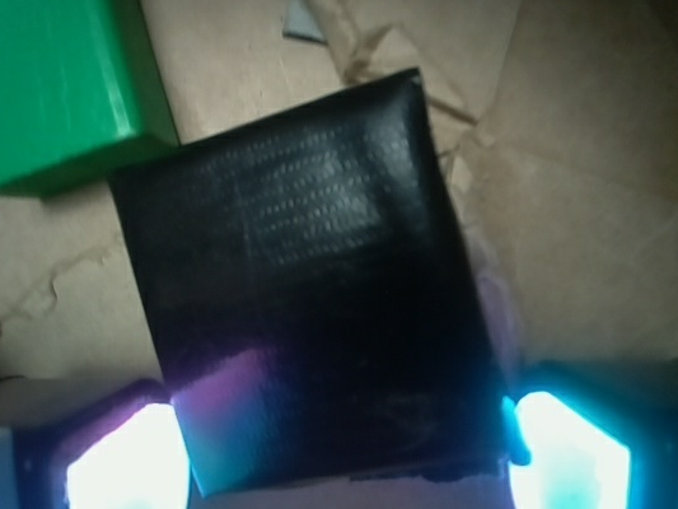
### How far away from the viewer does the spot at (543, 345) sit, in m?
0.070 meters

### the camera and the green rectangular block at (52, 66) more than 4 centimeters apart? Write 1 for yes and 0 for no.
1

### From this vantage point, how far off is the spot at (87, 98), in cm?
5.7 centimeters

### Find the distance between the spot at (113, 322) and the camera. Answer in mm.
71 millimeters

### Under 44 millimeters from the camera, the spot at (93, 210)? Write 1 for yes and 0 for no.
0

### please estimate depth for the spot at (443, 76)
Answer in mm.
69 millimeters

